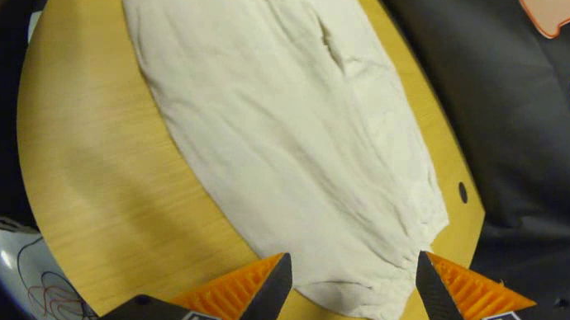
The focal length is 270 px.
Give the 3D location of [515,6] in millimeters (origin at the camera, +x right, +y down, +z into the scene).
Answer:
(543, -448, 361)

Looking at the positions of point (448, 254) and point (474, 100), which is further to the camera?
point (474, 100)

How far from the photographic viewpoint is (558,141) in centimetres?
40.1

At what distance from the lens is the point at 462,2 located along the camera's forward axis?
18.49 inches

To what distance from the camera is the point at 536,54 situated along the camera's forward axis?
1.224 ft

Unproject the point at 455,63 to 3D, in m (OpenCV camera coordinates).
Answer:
(0.439, -0.297, 0.552)

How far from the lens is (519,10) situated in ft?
1.176

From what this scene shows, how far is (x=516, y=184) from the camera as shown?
1.737 ft

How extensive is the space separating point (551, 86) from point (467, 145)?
319 mm

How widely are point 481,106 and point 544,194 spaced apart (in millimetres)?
361

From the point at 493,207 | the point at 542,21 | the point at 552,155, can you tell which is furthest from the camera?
the point at 493,207

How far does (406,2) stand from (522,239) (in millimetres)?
926

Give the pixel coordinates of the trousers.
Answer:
(272,91)

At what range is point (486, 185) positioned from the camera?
60.4 cm

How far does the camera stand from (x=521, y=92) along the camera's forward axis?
44.1cm

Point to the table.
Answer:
(90, 157)

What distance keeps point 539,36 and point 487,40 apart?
0.493ft

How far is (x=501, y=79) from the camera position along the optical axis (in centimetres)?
47.0

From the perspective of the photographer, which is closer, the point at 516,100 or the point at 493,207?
the point at 516,100
